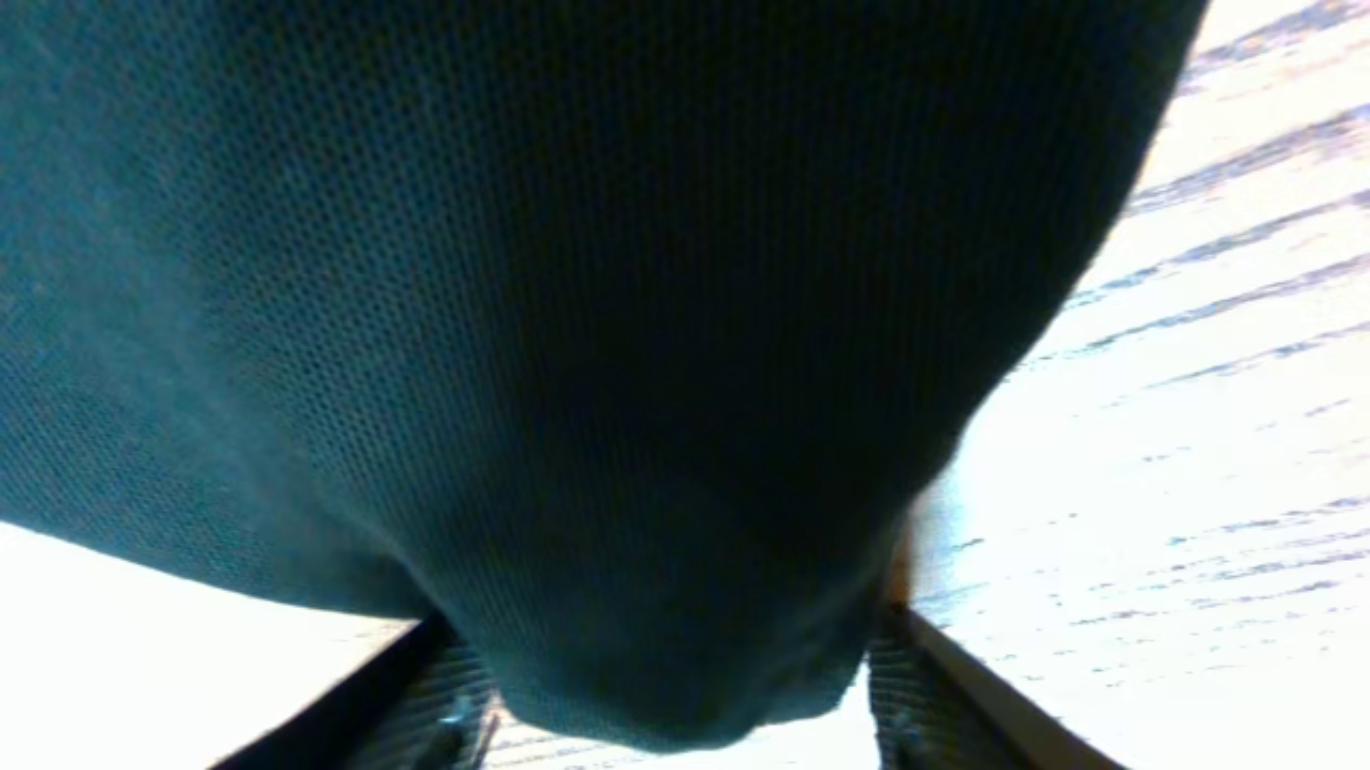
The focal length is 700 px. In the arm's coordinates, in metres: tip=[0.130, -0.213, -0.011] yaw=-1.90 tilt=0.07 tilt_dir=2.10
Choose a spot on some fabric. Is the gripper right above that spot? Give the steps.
Fabric: pixel (529, 298)
Going straight down, the gripper lands at: (681, 633)
Gap right in the picture ≈ -0.011 m
Gap up in the picture ≈ 0.056 m
Picture right, in the arm's axes = (cos(yaw), sin(yaw)) = (cos(-1.90), sin(-1.90)) = (-0.323, -0.946)
Picture up, in the arm's axes = (-sin(yaw), cos(yaw)) = (0.946, -0.323)
Move = gap right * picture right + gap up * picture up = -0.011 * (-0.323, -0.946) + 0.056 * (0.946, -0.323) = (0.057, -0.008) m
New position = tip + move = (0.130, -0.213) + (0.057, -0.008) = (0.187, -0.221) m
Length of the move = sqrt(0.057^2 + (-0.008)^2) = 0.058 m
Lined up (within 0.02 m)? 0.058 >= 0.02, so no
